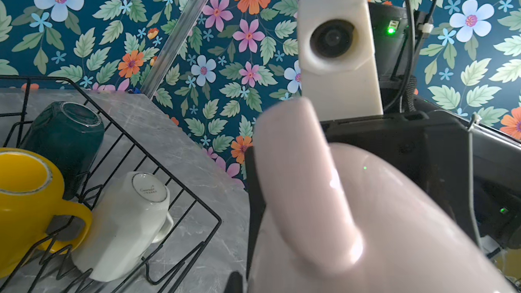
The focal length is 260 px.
Would panning the wrist camera slightly right bring the dark green mug at (65, 135) nearer the image centre? Answer: no
Suppose the white mug at (131, 218) was accidentally set down in the yellow mug at (0, 201)'s spot. To return it, should it go left or right in this view? Answer: right
If this photo were flipped upside down, would the white mug at (131, 218) appear below the dark green mug at (65, 135)? Answer: no
Scanning this photo from bottom to top, which do you reach first, the dark green mug at (65, 135) or the yellow mug at (0, 201)? Answer: the yellow mug
Is pulling the white mug at (131, 218) to the right in the photo a way to move it away from the yellow mug at (0, 201)? Answer: yes
